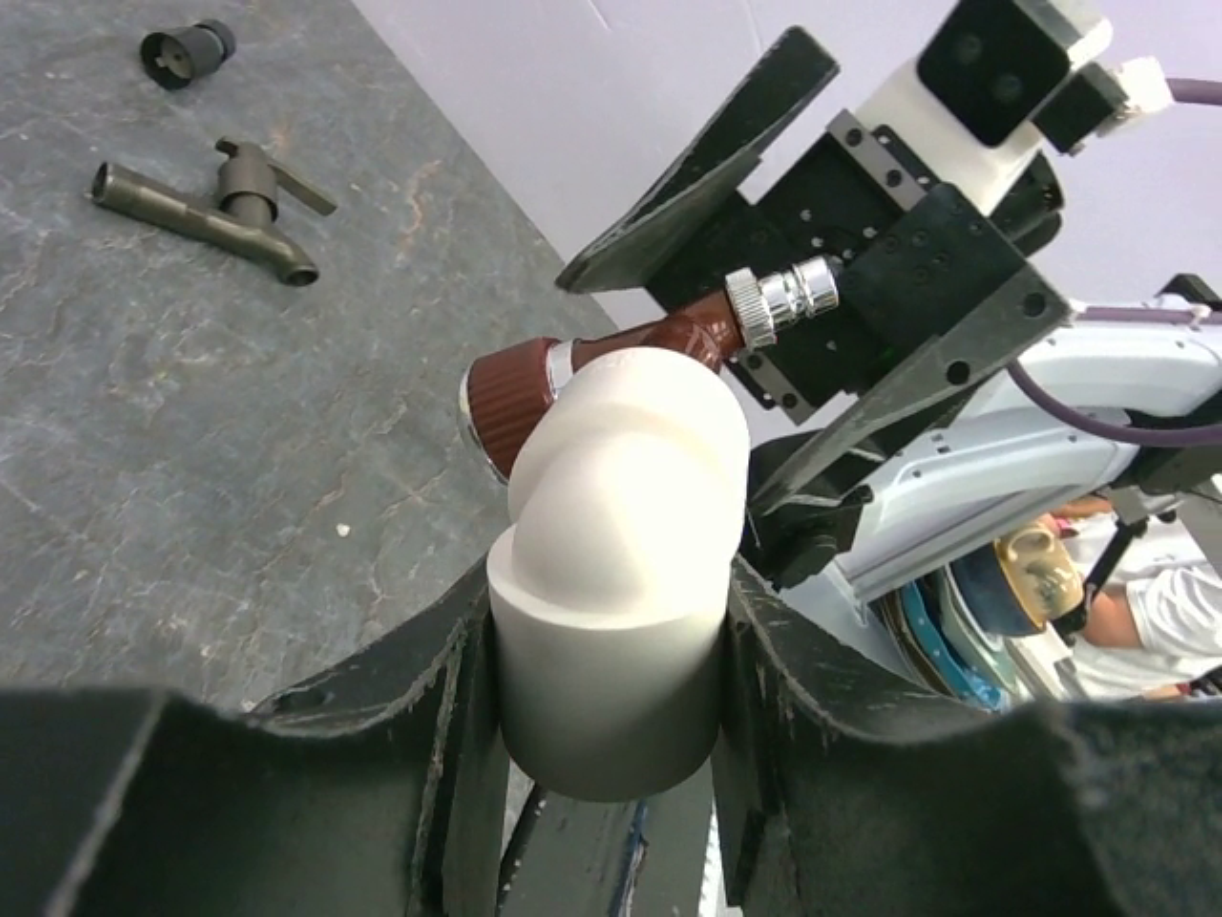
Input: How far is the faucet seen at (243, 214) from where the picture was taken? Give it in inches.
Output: 15.2
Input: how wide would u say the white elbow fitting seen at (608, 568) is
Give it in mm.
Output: 35
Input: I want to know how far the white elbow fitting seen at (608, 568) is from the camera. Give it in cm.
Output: 9.4
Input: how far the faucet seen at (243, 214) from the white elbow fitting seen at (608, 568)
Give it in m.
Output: 0.379
